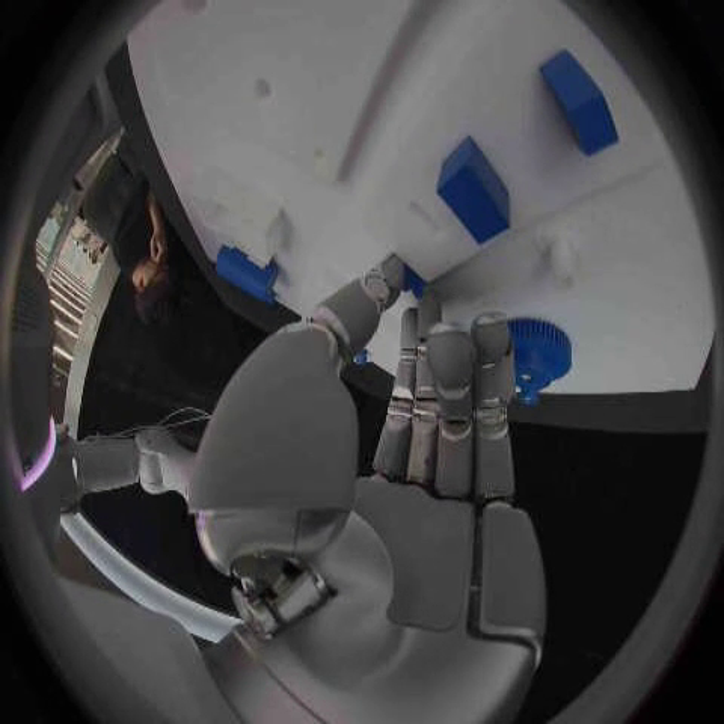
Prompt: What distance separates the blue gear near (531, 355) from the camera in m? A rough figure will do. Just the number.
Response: 0.10

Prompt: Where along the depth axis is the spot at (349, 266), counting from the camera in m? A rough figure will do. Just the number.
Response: 0.14

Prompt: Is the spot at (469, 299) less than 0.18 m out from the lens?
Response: yes

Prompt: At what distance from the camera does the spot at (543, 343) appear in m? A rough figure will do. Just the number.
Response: 0.09

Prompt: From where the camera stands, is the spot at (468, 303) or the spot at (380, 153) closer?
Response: spot at (380, 153)

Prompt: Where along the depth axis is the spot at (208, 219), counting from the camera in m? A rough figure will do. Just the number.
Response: 0.12

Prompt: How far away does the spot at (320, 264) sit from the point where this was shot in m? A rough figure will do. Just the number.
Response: 0.16

